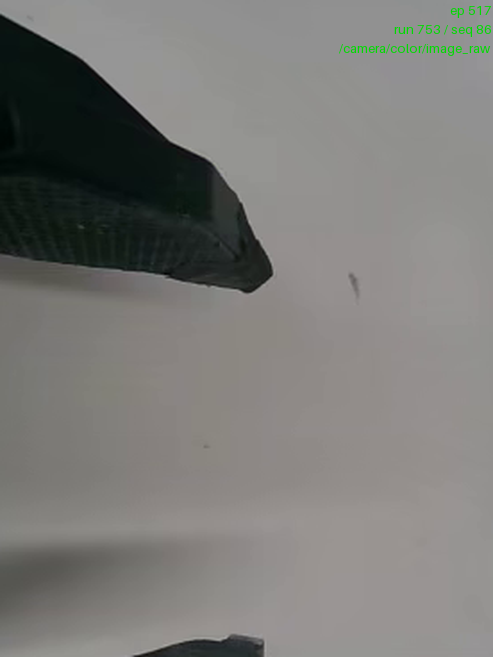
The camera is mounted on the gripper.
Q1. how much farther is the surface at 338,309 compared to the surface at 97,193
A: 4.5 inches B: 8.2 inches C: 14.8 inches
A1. A

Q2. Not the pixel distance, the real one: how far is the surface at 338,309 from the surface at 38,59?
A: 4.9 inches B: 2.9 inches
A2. A

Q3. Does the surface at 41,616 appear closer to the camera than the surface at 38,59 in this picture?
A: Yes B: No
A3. B

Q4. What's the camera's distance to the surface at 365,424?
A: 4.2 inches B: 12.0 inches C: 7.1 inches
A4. C

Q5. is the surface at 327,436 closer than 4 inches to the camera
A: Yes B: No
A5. B

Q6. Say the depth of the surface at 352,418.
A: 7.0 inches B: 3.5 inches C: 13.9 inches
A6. A

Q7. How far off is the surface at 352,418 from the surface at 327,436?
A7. 0.4 inches.

